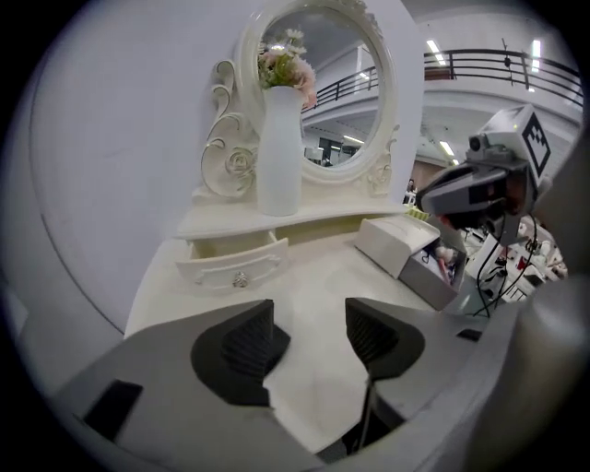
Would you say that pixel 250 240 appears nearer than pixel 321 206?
Yes

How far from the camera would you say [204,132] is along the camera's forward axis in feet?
0.722

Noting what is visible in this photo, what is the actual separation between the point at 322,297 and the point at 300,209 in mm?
193

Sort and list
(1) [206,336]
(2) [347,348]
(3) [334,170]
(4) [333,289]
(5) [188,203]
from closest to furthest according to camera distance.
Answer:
(1) [206,336], (2) [347,348], (4) [333,289], (5) [188,203], (3) [334,170]

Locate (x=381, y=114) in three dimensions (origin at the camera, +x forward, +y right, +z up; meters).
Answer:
(0.384, 0.294, 0.440)

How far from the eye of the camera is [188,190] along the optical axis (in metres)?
0.262

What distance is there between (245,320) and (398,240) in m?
0.294

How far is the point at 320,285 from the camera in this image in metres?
0.241

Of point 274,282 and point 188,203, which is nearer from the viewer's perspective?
point 274,282

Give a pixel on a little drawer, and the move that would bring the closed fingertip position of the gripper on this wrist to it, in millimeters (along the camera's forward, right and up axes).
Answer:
(230, 262), offset (68, -107, 12)

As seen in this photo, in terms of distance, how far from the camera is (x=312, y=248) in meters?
0.342

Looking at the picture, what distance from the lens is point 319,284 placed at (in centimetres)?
24.3

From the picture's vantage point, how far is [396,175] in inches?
22.29

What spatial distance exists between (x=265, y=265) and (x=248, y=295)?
0.055 metres

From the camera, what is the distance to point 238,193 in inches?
11.99

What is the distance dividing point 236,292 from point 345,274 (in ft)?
0.675

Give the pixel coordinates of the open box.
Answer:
(430, 277)

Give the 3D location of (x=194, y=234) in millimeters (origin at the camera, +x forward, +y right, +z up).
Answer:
(191, -173, -4)

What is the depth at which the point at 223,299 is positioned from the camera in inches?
7.38
